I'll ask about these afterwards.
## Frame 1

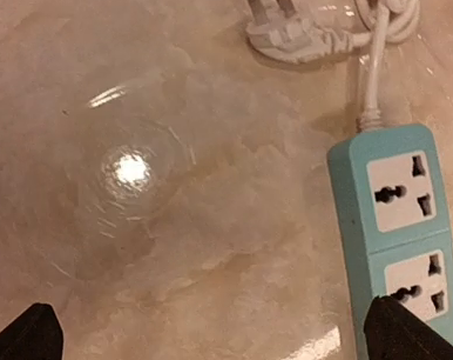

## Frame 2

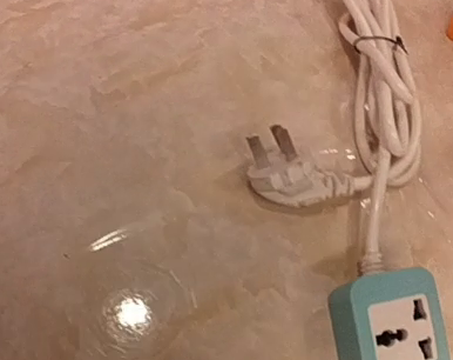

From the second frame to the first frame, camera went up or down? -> down
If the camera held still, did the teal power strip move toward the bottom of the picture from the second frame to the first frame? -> no
